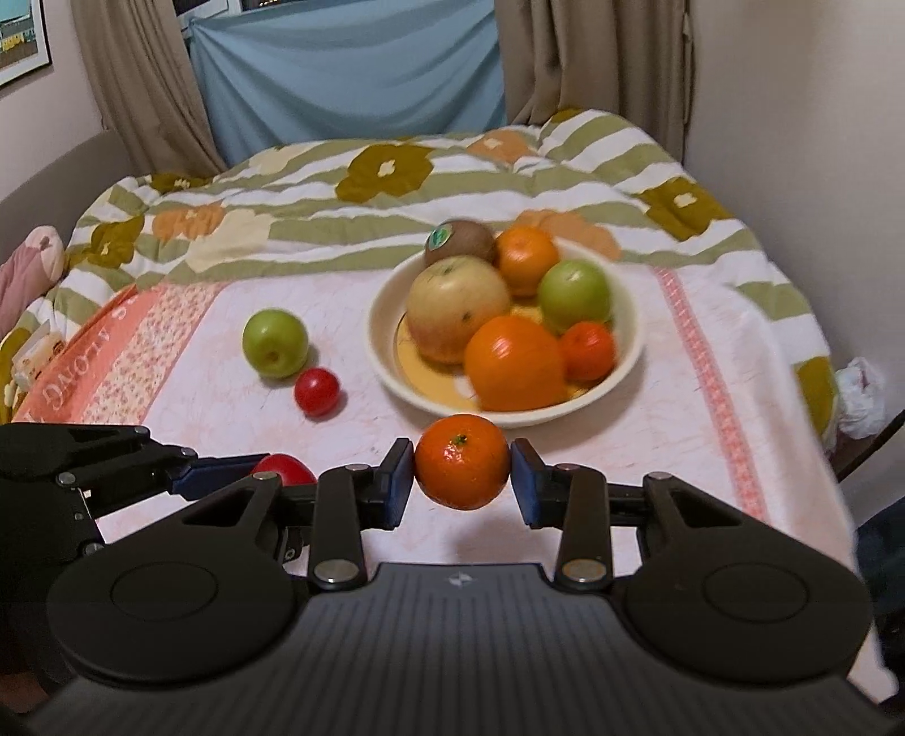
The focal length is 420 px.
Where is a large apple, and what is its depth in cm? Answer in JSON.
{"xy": [457, 309], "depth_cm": 26.0}
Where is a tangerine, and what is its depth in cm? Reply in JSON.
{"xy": [462, 462], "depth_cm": 12.4}
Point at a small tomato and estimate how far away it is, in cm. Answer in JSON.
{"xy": [317, 392], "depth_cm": 27.0}
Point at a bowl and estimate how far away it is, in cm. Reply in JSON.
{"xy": [628, 340], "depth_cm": 26.8}
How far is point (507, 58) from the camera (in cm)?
107.3
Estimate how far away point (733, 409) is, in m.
0.249
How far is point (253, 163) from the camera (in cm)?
120.6
